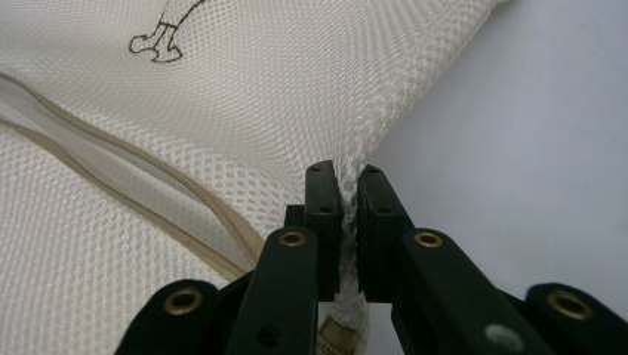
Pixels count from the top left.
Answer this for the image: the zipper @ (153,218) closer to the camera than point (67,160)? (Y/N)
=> Y
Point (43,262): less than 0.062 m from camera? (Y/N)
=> N
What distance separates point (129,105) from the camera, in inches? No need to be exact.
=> 7
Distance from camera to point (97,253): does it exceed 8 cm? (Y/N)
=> Y
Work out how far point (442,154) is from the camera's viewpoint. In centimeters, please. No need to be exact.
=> 16
